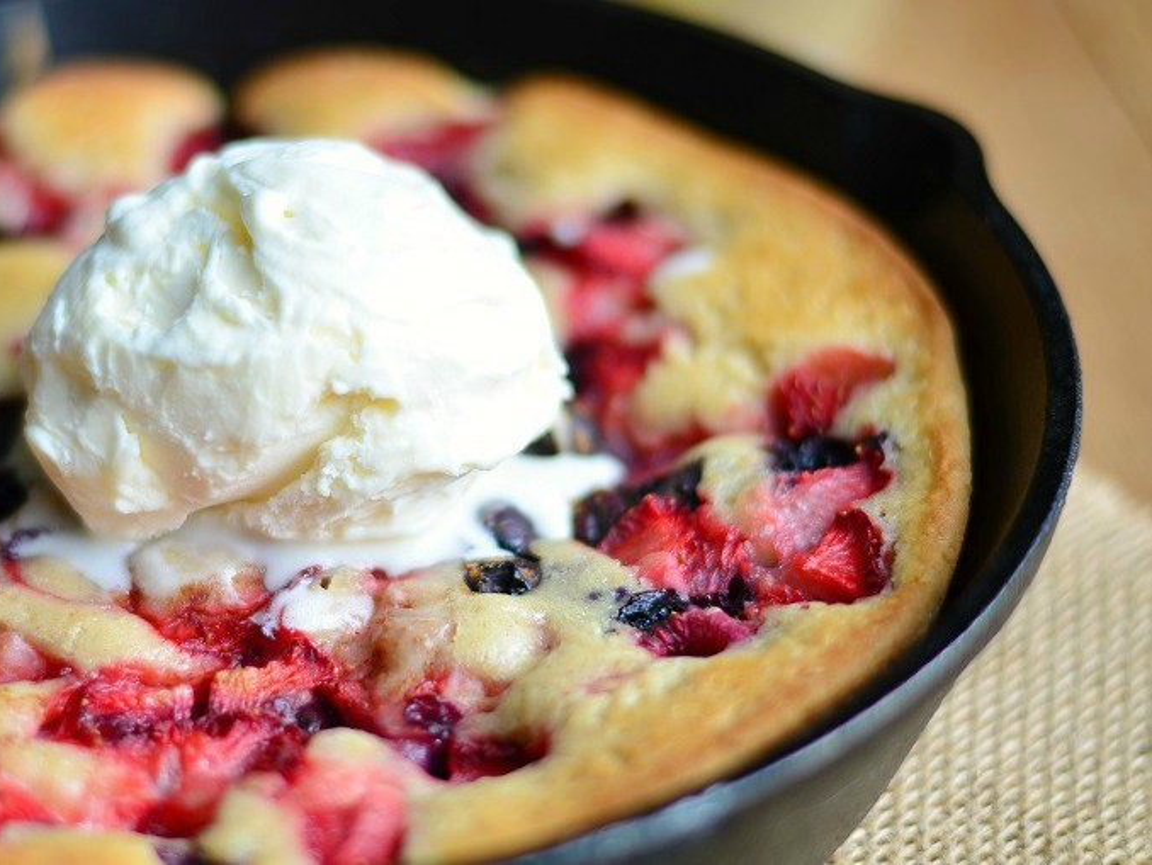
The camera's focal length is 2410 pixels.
depth reading for the scoop of vanilla ice cream at <288, 349>	26.0 centimeters
the point at <260, 498> depth value	27.1 centimeters
d(the scoop of vanilla ice cream at <288, 349>, the point at <22, 87>)	11.0 centimeters
